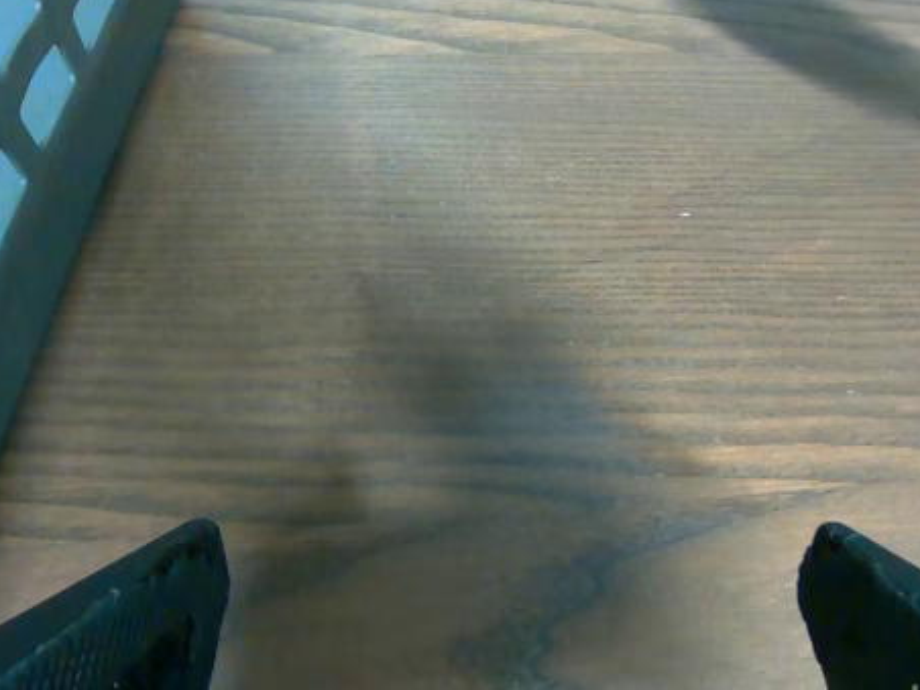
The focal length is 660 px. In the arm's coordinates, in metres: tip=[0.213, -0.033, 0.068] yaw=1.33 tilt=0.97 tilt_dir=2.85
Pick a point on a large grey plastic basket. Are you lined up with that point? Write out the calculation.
Large grey plastic basket: pixel (5, 45)
Spot straight below the gripper: (479, 618)
Error right in the picture: about -0.113 m
Error up in the picture: about 0.108 m
Picture right, in the arm's axes = (cos(yaw), sin(yaw)) = (cos(1.33), sin(1.33)) = (0.238, 0.971)
Picture up, in the arm's axes = (-sin(yaw), cos(yaw)) = (-0.971, 0.238)
Move = error right * picture right + error up * picture up = -0.113 * (0.238, 0.971) + 0.108 * (-0.971, 0.238) = (-0.132, -0.084) m
New position = tip + move = (0.213, -0.033) + (-0.132, -0.084) = (0.081, -0.117) m
Distance to move = sqrt((-0.132)^2 + (-0.084)^2) = 0.156 m
Lined up (within 0.02 m)? 0.156 >= 0.02, so no
